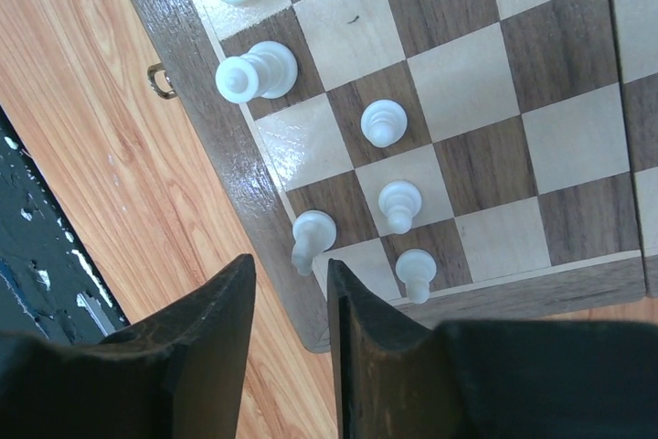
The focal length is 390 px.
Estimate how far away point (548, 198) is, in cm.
14.0
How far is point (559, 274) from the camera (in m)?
0.151
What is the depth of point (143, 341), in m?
0.068
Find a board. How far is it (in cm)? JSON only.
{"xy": [495, 69], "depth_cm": 12.7}
